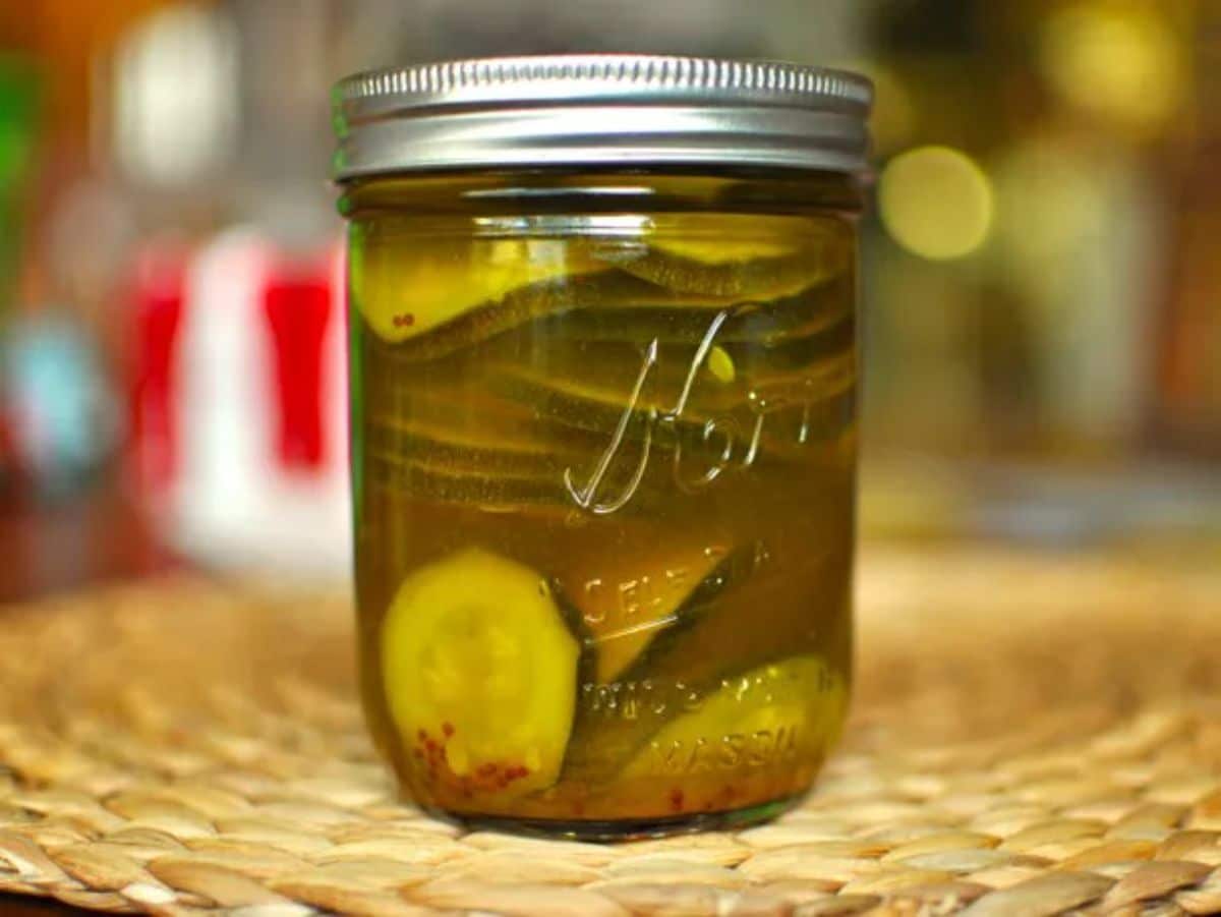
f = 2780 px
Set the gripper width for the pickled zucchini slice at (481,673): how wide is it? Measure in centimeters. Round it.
It measures about 3 centimeters.

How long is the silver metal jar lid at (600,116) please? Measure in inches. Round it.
close to 3 inches

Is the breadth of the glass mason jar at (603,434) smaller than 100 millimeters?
Yes

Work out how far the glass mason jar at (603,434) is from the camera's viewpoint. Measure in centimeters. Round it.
That's 45 centimeters.

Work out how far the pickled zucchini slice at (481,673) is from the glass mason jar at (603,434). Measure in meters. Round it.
It comes to 0.05 meters.

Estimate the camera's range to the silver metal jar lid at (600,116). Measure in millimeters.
Depth: 450 millimeters.

